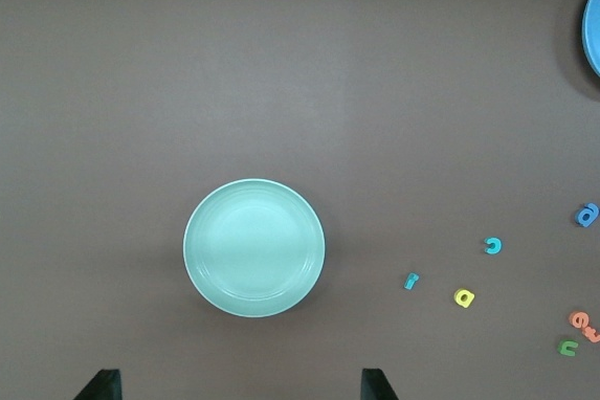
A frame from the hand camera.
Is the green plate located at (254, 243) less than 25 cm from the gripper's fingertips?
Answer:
No
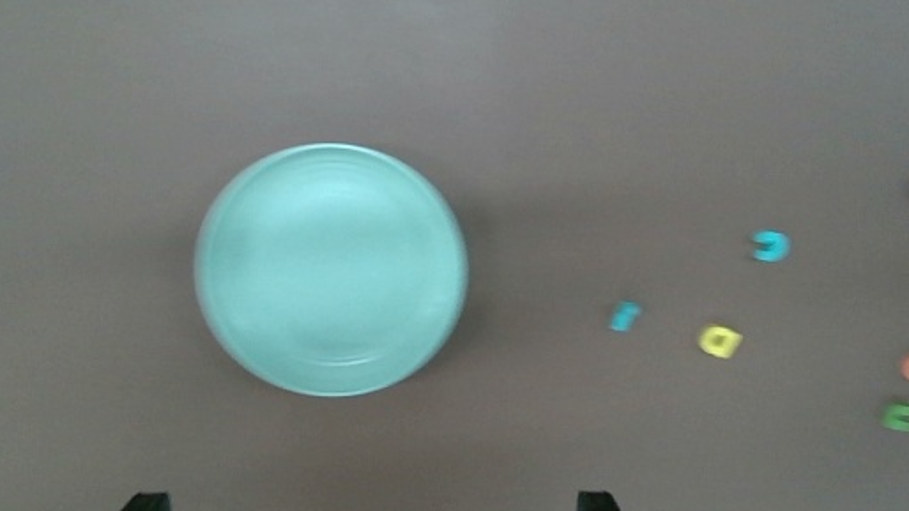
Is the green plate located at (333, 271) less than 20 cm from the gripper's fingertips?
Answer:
No
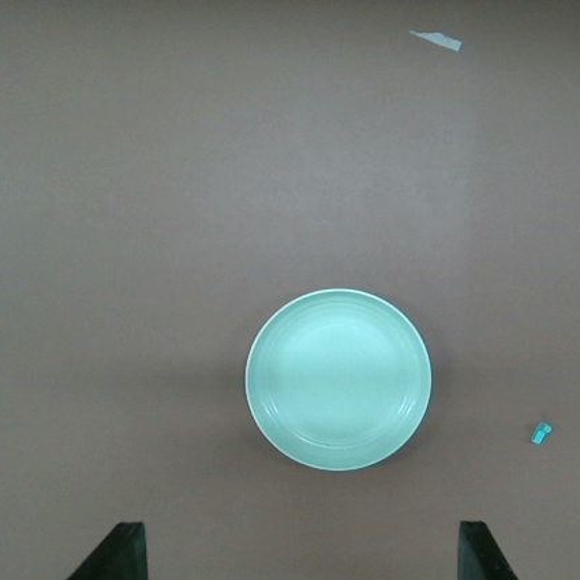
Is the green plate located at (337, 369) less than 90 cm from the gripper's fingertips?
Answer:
Yes
